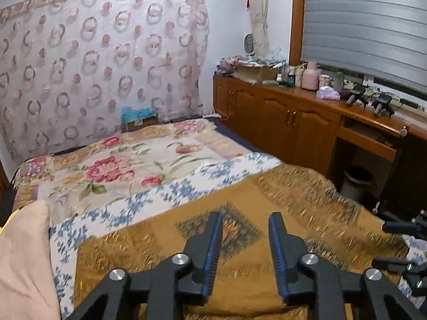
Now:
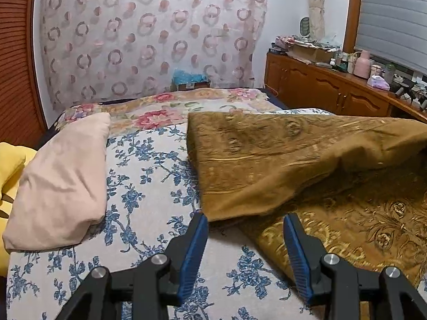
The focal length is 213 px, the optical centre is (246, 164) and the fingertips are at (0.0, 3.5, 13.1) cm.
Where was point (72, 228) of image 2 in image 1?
out of view
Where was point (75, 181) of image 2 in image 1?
[29, 286]
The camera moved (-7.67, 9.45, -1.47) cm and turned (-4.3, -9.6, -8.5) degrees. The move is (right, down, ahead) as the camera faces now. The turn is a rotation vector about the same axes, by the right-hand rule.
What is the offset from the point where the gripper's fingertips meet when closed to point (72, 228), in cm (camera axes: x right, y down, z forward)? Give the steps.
Same point in image 1: out of view, so can't triangulate
Estimated depth: about 16.9 cm
Right of the camera: about -19.3 cm
Down from the camera: about 7.1 cm
Offset = (right, down, depth) - fingertips = (-19.3, 7.1, 16.9) - (0.0, 3.5, 13.1) = (-19.3, 3.6, 3.8) cm
Between the fingers? no
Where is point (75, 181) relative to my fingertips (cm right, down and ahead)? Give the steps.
Same point in image 1: (29, 286)
Lens distortion: too large to triangulate
Estimated depth: about 21.6 cm
Right of the camera: about -23.1 cm
Down from the camera: about 2.3 cm
Offset = (right, down, depth) - fingertips = (-23.1, 2.3, 21.6) - (0.0, 3.5, 13.1) = (-23.1, -1.2, 8.5) cm
Between the fingers? no
